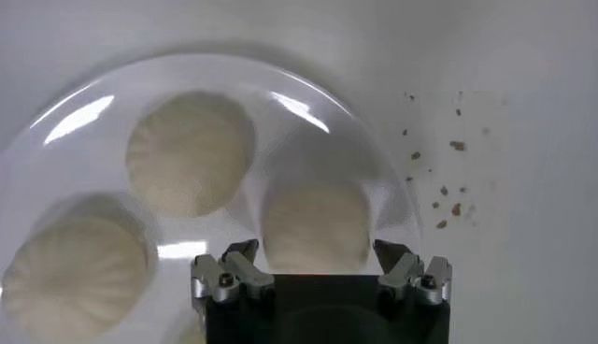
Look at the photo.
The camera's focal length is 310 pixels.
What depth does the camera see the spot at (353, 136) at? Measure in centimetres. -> 24.2 cm
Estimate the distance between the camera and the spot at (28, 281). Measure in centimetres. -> 20.5 cm
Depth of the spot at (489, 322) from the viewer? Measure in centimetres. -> 27.3 cm
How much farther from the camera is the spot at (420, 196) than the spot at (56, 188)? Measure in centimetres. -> 4.7 cm
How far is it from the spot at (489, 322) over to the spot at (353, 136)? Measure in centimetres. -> 20.9 cm
